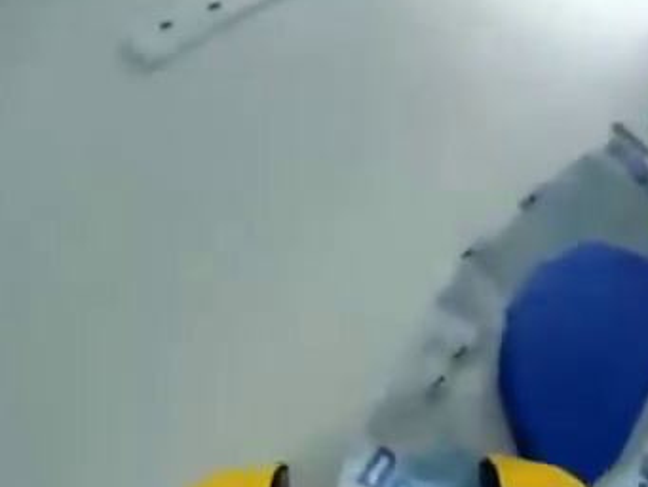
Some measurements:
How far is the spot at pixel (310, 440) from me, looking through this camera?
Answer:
13.0 centimetres.
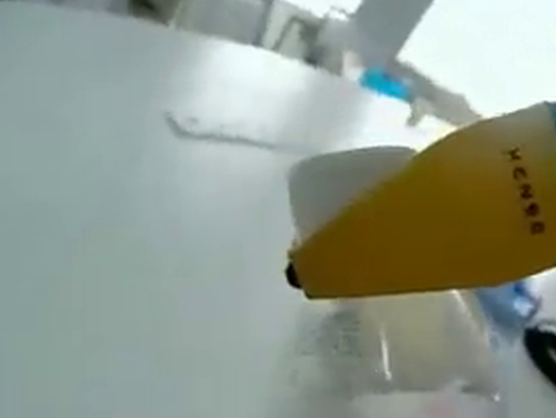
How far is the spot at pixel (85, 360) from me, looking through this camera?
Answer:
17.7 centimetres.
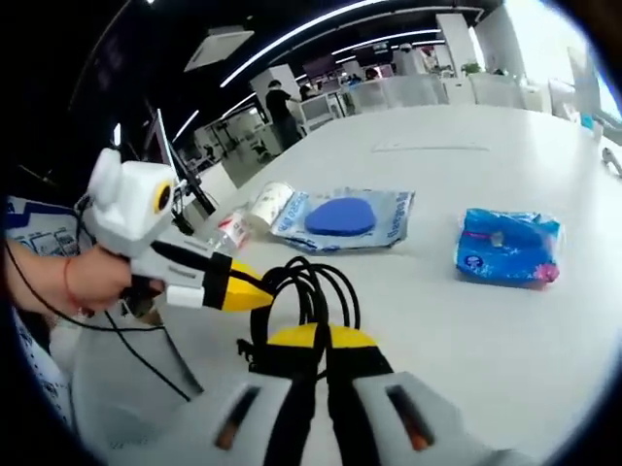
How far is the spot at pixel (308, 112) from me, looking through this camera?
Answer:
247.0 centimetres.
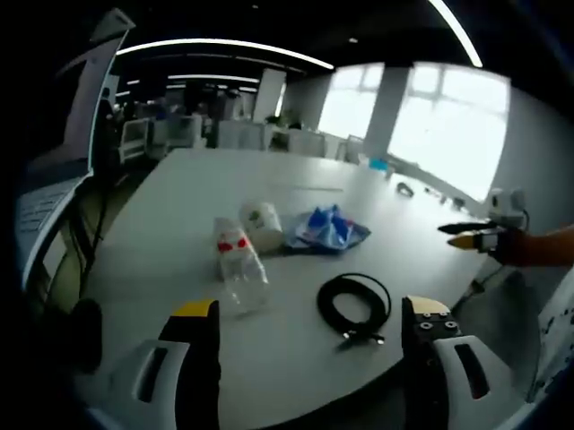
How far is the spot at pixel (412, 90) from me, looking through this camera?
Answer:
210.7 centimetres.
